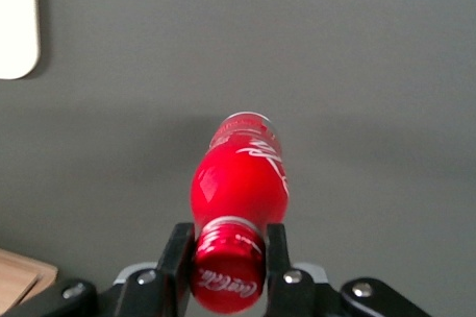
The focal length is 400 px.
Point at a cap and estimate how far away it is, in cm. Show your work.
Position in the image: (227, 279)
Opposite edges: (228, 222), (228, 313)
Size in pixels = 313 - 222 = 91 px
Real size ~ 3.0 cm
Distance = focal length * real size / size in pixels = 400 * 3.0 / 91 = 13.2 cm
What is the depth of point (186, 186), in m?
0.465
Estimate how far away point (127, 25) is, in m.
0.421
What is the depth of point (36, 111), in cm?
44.5
